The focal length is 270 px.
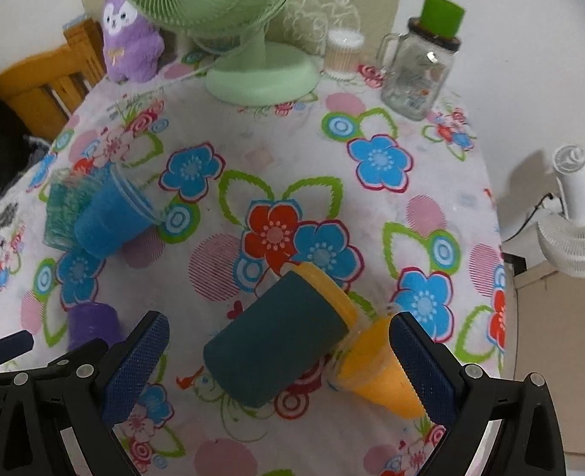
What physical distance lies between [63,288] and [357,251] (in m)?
0.33

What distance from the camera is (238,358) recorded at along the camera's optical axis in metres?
0.16

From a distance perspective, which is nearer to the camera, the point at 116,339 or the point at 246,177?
the point at 116,339

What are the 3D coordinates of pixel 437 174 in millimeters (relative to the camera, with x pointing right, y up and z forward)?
(186, 80, 295)

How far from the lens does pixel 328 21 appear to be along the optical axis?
1.075 ft

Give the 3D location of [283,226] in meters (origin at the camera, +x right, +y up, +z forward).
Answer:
(-0.009, 0.011, 0.259)

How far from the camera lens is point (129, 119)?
1.047ft

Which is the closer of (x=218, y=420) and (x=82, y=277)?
(x=218, y=420)

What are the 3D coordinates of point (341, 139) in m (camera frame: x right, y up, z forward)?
(0.061, 0.121, 0.307)

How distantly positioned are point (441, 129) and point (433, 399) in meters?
0.39

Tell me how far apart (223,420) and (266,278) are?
138 millimetres

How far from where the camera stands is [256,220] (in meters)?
0.26

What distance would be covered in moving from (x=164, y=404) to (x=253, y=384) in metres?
0.11

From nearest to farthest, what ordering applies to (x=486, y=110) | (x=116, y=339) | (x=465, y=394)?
1. (x=465, y=394)
2. (x=116, y=339)
3. (x=486, y=110)

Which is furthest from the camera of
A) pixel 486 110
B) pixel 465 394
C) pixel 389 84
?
pixel 486 110

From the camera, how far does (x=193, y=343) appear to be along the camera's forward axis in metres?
0.21

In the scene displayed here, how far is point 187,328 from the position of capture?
0.710 ft

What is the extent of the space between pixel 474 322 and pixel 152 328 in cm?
29.2

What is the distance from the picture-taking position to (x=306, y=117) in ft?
1.05

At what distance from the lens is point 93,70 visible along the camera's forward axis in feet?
1.21

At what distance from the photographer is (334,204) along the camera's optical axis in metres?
0.27

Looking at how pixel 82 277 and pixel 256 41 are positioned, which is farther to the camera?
pixel 256 41

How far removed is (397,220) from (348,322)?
13.8cm
